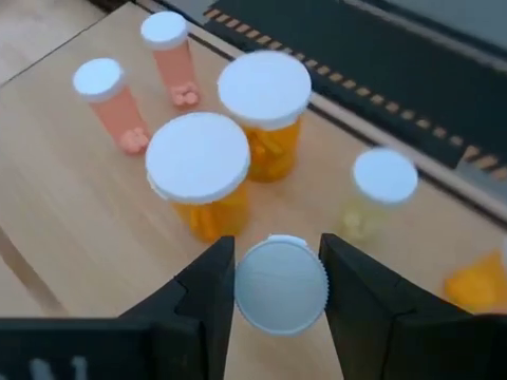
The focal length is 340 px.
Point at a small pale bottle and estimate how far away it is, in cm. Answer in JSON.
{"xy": [100, 77], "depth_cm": 18.1}
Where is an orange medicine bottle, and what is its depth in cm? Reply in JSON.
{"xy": [264, 79], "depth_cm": 16.4}
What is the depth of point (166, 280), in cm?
19.1
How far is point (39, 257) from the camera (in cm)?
20.3
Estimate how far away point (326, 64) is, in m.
1.322
